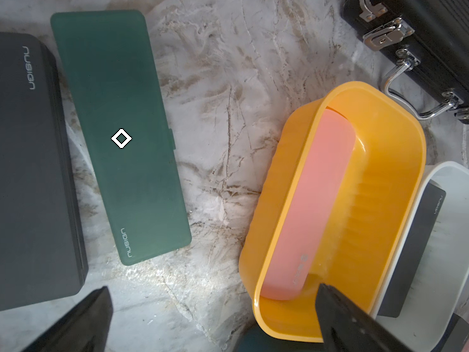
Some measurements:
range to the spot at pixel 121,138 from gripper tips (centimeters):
14
